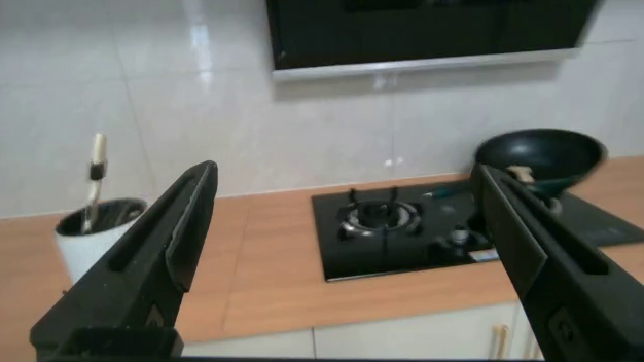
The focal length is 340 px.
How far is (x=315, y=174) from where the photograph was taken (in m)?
1.07

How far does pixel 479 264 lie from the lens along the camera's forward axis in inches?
26.09

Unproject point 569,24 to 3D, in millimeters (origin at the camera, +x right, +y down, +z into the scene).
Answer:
(635, -403, 841)

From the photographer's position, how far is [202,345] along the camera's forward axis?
548 mm

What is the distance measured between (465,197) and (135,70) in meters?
0.97

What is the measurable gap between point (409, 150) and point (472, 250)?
43.5cm

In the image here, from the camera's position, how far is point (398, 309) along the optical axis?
0.58m

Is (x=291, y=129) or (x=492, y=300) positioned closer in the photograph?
(x=492, y=300)

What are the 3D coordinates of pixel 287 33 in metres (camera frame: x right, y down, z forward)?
(-0.082, -0.353, 0.793)

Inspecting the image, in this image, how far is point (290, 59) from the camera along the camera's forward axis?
837 millimetres

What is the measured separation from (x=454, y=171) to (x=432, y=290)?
59.3cm

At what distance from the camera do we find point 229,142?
1006 millimetres

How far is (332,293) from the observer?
62.6 centimetres

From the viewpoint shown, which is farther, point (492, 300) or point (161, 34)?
point (161, 34)

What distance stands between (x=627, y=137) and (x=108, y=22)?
1622 mm

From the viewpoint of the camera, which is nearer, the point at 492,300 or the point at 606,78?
the point at 492,300

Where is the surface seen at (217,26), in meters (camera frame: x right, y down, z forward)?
(-0.277, -0.412, 0.881)

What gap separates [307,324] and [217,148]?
63.3 cm

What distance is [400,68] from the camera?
2.865ft

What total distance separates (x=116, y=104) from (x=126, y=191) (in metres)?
0.27

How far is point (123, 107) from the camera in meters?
0.94
